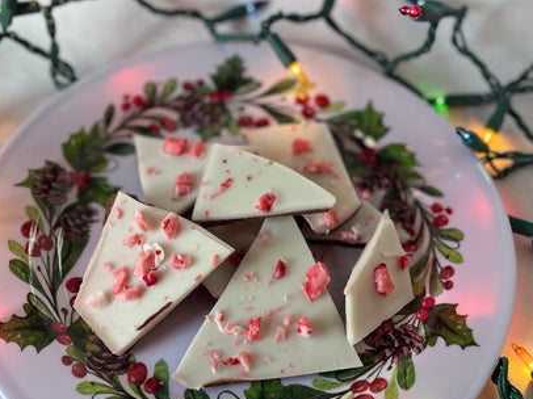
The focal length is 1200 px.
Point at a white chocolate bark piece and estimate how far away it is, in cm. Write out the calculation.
Pixel: (269, 318)
Opposite edges: (197, 387), (317, 263)
Apparent size = sqrt((317 - 197)^2 + (387 - 263)^2) = 173 px
True size: about 7.9 cm
Depth = focal length * true size / apparent size = 1200 * 7.9 / 173 = 54.8 cm
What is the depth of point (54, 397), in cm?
53.2
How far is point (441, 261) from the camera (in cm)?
58.1
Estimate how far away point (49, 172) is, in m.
0.60
